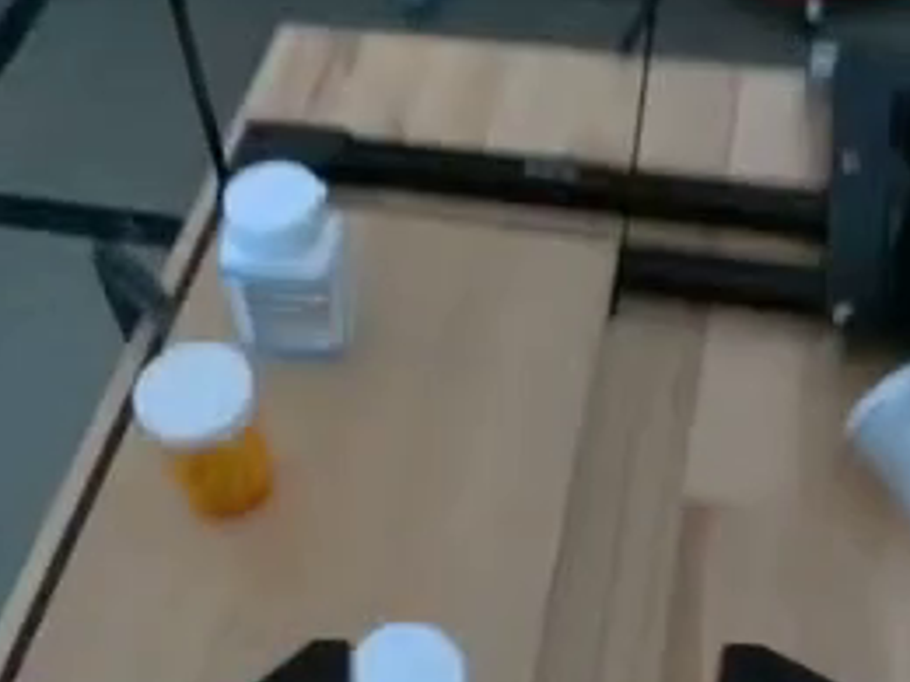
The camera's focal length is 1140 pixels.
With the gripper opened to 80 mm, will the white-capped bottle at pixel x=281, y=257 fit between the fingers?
Yep
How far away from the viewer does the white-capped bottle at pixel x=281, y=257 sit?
~462 mm
